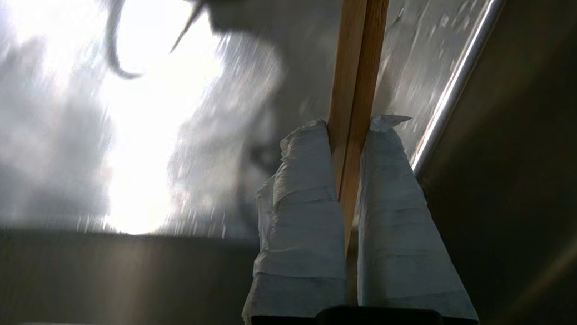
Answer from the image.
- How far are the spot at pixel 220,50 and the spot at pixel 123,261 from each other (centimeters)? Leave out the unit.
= 22.1
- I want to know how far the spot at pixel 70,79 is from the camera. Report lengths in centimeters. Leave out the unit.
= 27.4
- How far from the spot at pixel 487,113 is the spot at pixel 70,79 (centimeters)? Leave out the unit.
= 34.5
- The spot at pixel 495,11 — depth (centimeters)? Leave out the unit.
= 29.0
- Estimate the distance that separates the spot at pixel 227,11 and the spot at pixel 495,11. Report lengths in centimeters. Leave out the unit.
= 22.4
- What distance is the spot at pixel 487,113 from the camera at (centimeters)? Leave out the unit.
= 31.2
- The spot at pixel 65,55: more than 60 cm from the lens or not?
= no
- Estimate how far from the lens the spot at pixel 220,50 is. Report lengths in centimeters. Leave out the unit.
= 28.2
